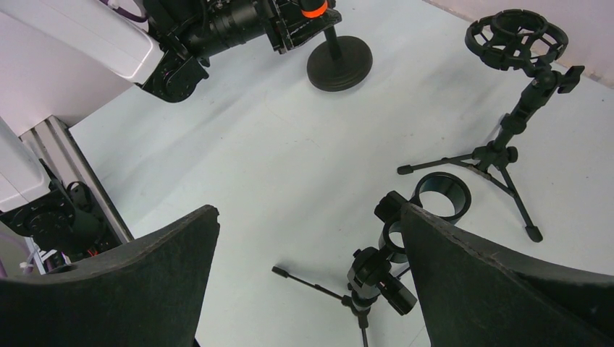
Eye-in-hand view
**I need the distance from the fingertips to the black round disc. Measure in millimeters. Digits only.**
396

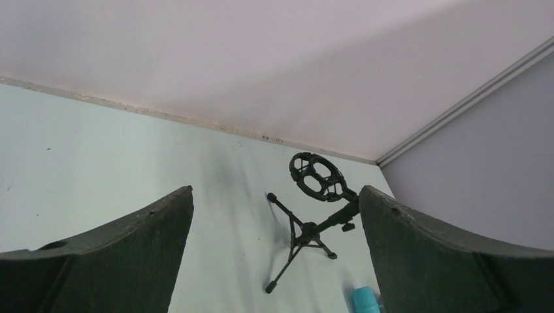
**I need the distance from the fingertips to the tripod stand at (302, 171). Measure in millimeters. Digits only.**
282

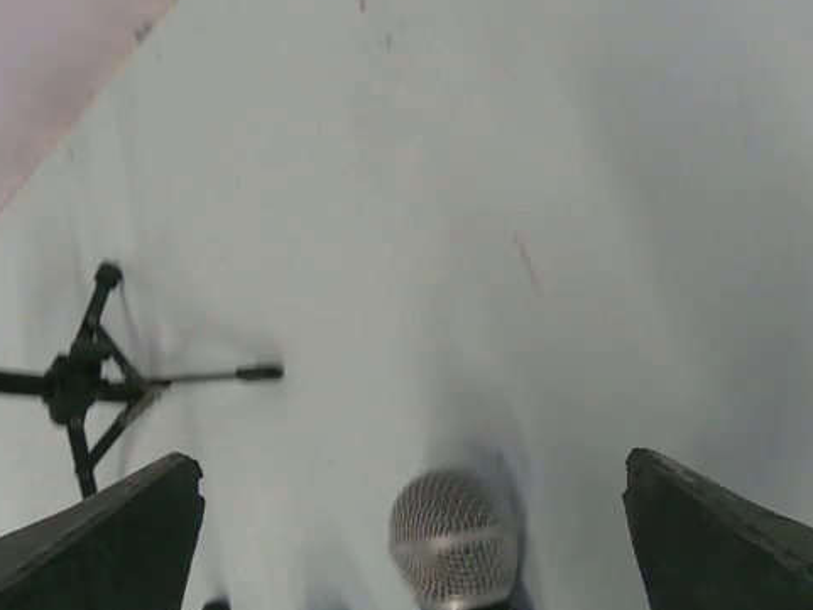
**I need the distance from the fingertips to the glittery purple microphone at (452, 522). Measure in millimeters. Digits only.**
119

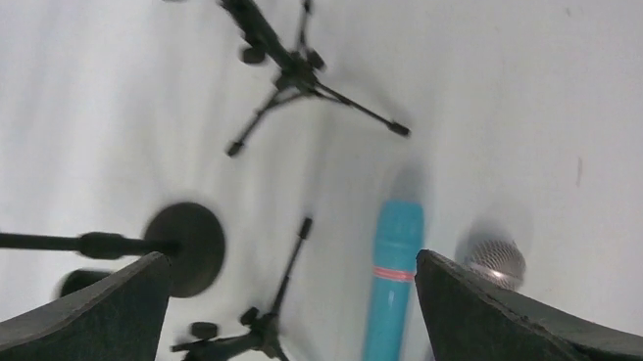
**I need the distance from the fingertips to the tripod stand at (211, 350). Measure in millimeters. Digits only.**
190

